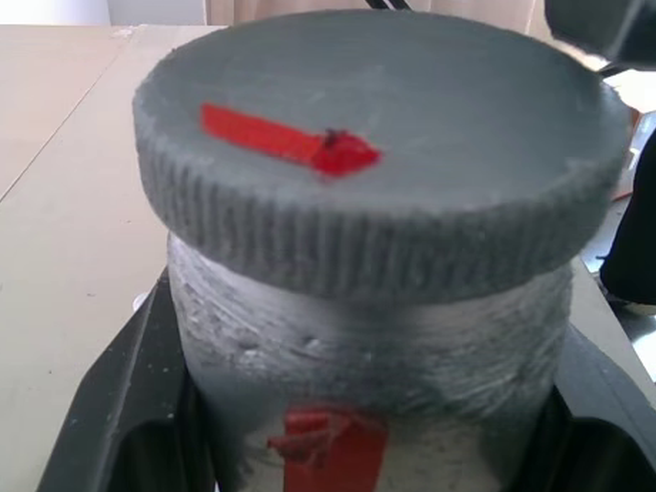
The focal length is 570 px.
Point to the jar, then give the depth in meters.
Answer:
[372,382], 0.055 meters

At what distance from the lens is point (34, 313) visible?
27.1cm

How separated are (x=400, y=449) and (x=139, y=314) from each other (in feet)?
0.124

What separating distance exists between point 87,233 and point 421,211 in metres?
0.315

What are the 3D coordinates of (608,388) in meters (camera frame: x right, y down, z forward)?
(0.032, 0.016, 0.066)

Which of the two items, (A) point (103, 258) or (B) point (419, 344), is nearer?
(B) point (419, 344)

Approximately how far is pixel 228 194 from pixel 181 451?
30 mm

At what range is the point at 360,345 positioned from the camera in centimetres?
5.4

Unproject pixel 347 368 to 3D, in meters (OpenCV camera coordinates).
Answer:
(0.002, 0.012, 0.055)

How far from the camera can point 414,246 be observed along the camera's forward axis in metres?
0.051

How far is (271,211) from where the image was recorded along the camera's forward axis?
5.0 cm

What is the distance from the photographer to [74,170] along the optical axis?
383mm

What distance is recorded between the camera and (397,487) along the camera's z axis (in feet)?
0.204

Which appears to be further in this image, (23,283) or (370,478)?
(23,283)

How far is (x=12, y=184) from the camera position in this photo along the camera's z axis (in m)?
0.367

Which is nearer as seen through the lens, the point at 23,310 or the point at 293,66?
the point at 293,66

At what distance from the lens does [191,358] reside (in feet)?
0.204

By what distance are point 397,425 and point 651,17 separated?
45 millimetres
